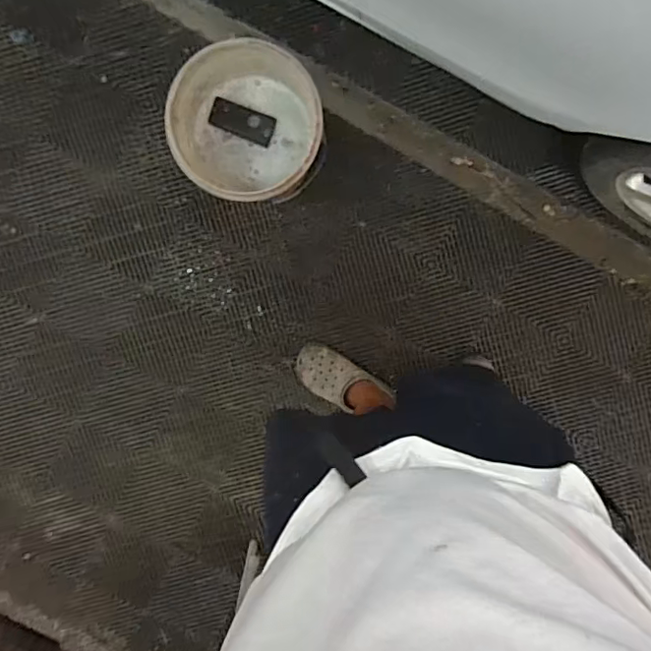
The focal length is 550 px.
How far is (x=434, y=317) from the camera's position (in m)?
1.44

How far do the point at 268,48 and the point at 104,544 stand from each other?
1.32 metres

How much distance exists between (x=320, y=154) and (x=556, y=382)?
874 mm

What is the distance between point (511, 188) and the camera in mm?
1404

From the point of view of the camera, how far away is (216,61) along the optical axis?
1.09 metres

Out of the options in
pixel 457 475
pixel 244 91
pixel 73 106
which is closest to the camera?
pixel 457 475

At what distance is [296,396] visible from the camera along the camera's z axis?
1466mm

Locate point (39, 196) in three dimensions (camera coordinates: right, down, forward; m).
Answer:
(-0.730, -0.330, 1.398)

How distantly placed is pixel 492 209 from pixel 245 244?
0.63 meters

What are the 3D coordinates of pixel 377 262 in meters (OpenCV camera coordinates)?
(0.135, -0.166, 1.430)

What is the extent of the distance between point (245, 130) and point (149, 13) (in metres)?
0.41

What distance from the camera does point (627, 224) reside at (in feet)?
4.59

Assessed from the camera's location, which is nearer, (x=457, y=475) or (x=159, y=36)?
(x=457, y=475)

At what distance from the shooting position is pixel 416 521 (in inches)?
15.95

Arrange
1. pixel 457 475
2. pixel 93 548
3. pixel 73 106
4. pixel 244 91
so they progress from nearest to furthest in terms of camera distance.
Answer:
pixel 457 475
pixel 244 91
pixel 73 106
pixel 93 548

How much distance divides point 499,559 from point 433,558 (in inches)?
1.66

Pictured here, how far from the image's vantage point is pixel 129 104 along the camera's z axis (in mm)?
1347

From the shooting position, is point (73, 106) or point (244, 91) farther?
point (73, 106)

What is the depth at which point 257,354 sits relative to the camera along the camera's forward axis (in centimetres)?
145.9

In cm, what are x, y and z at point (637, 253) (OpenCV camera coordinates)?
(81.0, -18.8, 142.1)

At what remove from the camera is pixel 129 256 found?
1405 mm

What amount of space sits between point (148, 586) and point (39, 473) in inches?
17.08

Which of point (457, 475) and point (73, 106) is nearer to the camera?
point (457, 475)
